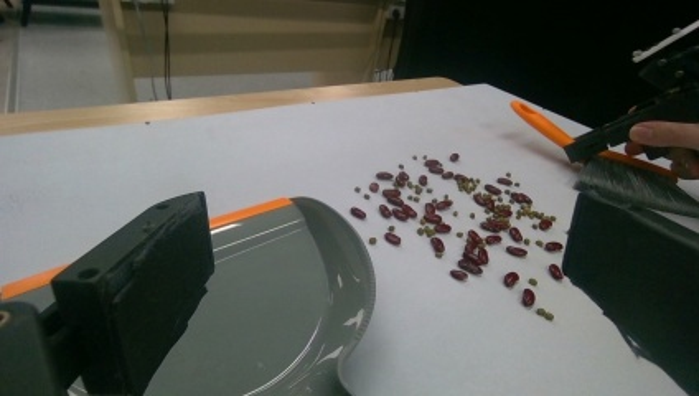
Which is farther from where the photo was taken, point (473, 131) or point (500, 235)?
point (473, 131)

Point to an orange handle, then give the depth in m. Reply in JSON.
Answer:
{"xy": [538, 124], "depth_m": 0.448}

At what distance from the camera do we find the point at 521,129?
0.513 meters

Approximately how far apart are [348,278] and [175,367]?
98mm

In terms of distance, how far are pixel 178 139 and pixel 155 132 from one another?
2.7cm

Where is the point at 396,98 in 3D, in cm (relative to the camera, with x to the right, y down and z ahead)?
(7.1, -15.2, 54.6)

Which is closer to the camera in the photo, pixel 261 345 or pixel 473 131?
pixel 261 345

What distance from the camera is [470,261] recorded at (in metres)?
0.262

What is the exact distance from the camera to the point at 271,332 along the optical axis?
0.190 m

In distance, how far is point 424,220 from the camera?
29.5 centimetres

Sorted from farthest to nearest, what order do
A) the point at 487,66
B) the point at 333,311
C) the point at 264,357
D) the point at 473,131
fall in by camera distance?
the point at 487,66 > the point at 473,131 > the point at 333,311 > the point at 264,357

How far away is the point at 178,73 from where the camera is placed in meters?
1.423

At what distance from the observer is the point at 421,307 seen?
8.78 inches

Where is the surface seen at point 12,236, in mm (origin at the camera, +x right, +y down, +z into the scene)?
(-206, 24, 217)

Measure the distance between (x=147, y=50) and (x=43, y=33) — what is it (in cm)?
219.2

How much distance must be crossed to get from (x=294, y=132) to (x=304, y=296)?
0.224 m

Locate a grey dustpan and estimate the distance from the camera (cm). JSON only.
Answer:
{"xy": [272, 304], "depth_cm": 20.5}

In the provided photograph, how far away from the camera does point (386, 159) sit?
1.233ft

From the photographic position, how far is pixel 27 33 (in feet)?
8.701
